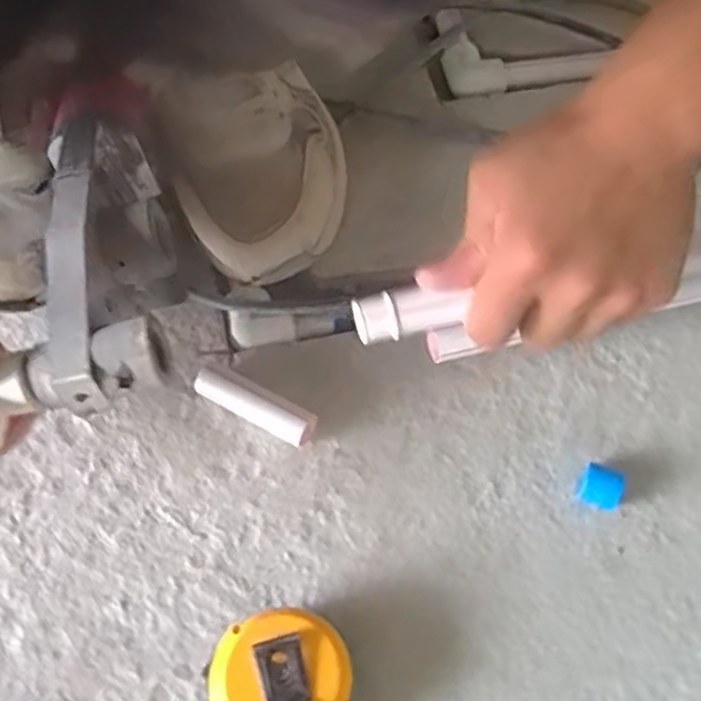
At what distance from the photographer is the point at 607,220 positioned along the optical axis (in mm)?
304

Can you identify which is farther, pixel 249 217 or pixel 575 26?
pixel 575 26

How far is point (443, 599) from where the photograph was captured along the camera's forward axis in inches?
15.05

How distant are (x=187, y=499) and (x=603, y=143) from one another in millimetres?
280

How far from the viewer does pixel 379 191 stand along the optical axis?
50.9cm

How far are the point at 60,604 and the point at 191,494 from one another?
84 millimetres

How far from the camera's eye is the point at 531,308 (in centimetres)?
32.4

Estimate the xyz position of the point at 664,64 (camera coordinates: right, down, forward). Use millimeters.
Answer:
(127, -116, 291)

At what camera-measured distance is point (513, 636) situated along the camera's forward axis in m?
0.374

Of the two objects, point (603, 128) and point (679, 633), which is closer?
point (603, 128)

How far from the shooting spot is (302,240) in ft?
1.481

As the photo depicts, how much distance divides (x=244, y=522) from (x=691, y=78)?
0.997 feet

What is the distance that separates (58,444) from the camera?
0.424 meters

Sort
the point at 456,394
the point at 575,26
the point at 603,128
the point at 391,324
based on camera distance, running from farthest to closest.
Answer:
the point at 575,26
the point at 456,394
the point at 391,324
the point at 603,128

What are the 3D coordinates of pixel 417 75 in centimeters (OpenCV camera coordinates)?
(5.3, -21.4, 56.9)

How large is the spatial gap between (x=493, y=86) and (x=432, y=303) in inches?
11.61

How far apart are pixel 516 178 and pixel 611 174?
0.129 feet

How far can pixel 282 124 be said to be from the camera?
463 mm

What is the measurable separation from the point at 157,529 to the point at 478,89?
398mm

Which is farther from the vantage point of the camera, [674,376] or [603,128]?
[674,376]

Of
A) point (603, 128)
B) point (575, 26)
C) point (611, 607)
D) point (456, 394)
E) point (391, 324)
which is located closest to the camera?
point (603, 128)

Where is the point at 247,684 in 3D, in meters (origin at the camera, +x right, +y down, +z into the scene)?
(-0.046, 0.150, 0.329)

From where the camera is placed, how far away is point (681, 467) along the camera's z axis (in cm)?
41.5
